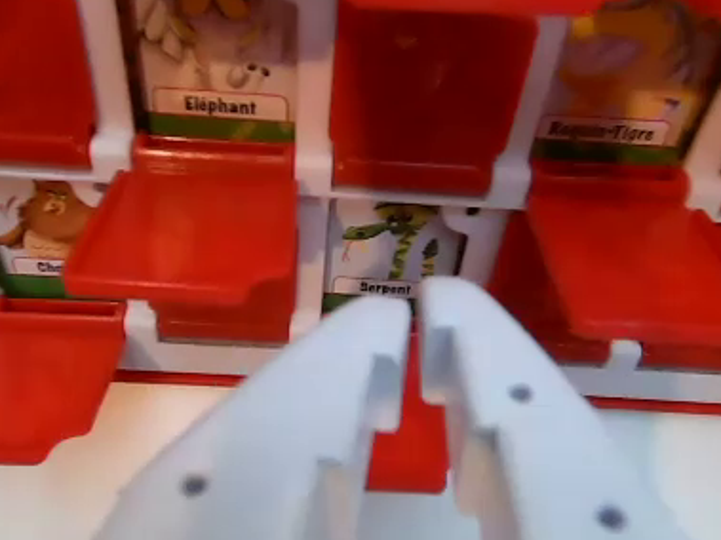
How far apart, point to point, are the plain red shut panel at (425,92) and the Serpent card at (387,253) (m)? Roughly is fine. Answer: Looks like 0.04 m.
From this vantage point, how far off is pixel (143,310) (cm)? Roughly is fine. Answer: Looks like 13 cm.
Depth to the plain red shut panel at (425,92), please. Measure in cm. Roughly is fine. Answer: Roughly 10 cm from the viewpoint.
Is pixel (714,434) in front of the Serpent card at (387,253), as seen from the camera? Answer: No
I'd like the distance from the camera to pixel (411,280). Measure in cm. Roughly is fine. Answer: Approximately 13 cm.
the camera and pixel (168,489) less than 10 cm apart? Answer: Yes
